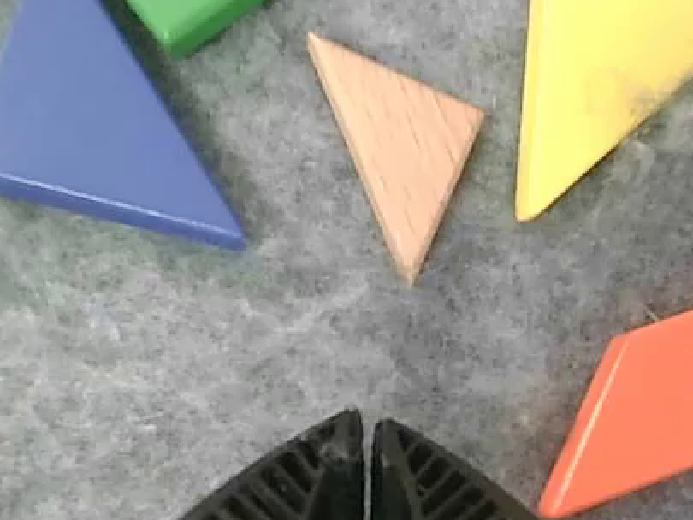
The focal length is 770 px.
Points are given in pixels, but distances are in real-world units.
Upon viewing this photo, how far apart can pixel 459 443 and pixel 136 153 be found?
7.3 cm

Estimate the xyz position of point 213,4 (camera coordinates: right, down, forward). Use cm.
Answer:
(-2.2, -4.3, 13.7)

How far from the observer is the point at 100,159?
0.130 m

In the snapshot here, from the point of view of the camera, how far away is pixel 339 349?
13.5cm

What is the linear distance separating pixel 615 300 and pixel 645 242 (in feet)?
0.040

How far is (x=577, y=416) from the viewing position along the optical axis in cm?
13.4

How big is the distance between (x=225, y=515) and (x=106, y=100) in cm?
7.1

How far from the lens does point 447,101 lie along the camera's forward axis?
0.450 ft

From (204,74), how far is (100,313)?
4.6 centimetres

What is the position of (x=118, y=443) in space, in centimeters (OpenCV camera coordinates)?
(-3.8, 3.1, 13.2)

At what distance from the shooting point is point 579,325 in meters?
0.137

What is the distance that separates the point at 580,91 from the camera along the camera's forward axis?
0.137 meters

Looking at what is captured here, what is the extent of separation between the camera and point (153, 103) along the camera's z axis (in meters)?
0.132

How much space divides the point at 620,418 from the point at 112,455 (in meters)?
0.085

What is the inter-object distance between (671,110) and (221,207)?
0.084 metres

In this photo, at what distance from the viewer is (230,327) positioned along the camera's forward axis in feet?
0.445

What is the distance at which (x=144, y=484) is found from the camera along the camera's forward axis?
13.1cm

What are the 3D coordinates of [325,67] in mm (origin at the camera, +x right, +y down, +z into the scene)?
(-3, -34, 139)
